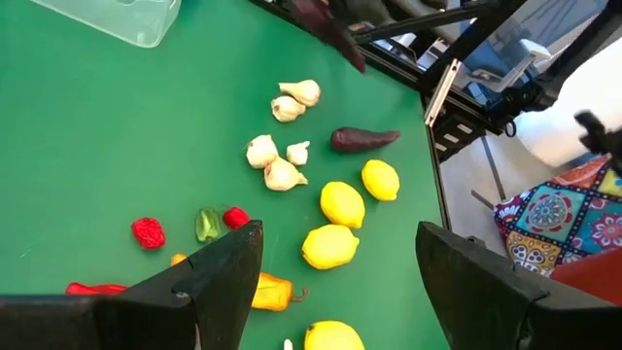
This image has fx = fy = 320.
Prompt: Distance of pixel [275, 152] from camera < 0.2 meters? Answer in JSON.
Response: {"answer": false}

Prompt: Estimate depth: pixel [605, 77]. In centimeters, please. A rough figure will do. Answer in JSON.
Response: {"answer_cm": 257}

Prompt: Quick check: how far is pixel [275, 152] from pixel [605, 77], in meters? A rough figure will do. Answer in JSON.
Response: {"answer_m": 3.37}

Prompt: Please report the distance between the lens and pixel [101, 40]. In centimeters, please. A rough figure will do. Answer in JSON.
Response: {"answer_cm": 41}

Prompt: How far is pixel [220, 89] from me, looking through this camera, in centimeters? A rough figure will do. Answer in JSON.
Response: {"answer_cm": 46}

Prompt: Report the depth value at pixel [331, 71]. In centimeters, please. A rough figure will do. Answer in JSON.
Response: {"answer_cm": 63}

